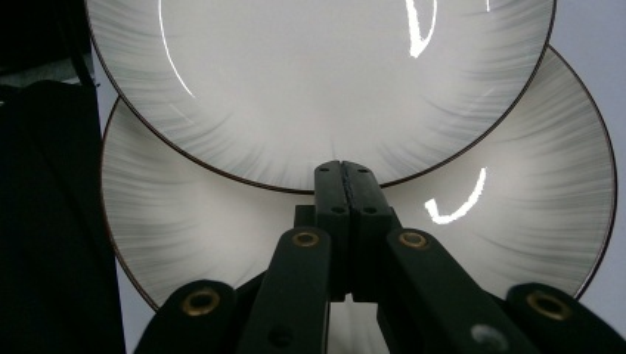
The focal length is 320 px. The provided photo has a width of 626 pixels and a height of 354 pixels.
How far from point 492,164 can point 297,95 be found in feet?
0.31

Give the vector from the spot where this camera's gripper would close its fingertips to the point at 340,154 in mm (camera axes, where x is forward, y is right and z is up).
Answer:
(34, 4, 17)

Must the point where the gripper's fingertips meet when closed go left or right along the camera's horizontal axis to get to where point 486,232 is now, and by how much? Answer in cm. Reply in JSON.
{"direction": "right", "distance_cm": 5.9}

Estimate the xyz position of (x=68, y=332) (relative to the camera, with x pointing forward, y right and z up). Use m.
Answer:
(0.167, -0.128, -0.082)

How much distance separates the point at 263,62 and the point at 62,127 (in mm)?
157

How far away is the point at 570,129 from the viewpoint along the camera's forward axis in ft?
0.38

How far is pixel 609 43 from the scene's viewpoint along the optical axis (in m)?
0.20

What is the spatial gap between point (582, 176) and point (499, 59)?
0.06 m

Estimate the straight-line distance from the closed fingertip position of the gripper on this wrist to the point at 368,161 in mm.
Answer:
34

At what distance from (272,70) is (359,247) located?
11.8 centimetres

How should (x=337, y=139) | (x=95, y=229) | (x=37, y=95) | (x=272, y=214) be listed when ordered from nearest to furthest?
(x=272, y=214)
(x=337, y=139)
(x=95, y=229)
(x=37, y=95)

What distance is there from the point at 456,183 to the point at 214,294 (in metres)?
0.10

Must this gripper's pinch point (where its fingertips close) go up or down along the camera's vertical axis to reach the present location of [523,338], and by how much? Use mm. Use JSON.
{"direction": "down", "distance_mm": 17}

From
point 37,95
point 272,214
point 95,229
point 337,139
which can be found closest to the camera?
point 272,214

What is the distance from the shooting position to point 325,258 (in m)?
0.06

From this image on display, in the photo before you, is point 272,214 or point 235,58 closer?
point 272,214

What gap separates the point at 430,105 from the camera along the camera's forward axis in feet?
0.48

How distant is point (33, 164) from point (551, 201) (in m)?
0.28

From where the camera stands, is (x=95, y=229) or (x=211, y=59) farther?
(x=95, y=229)

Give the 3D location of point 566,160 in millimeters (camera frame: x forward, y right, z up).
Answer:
(115, 91, 6)

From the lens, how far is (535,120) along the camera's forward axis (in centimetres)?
12.6

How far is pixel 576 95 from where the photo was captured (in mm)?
117

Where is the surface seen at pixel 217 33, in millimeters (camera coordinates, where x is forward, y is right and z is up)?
(161, -48, 72)

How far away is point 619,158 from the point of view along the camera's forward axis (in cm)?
15.5

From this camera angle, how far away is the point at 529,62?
116 millimetres

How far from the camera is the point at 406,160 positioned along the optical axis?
0.14 m
